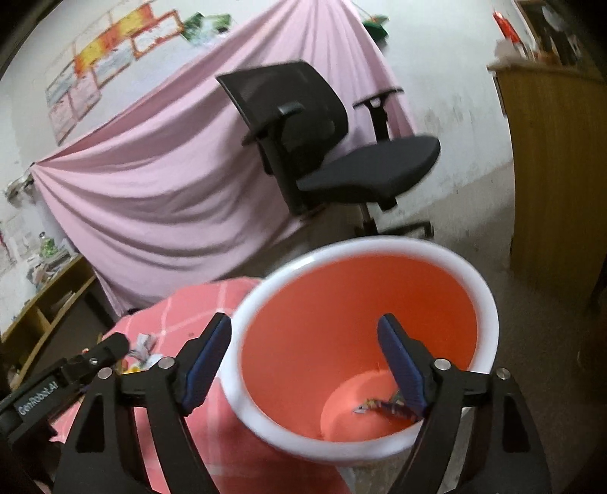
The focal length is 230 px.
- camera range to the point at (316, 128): 823 mm
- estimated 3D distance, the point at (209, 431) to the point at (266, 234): 947 mm
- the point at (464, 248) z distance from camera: 852 mm
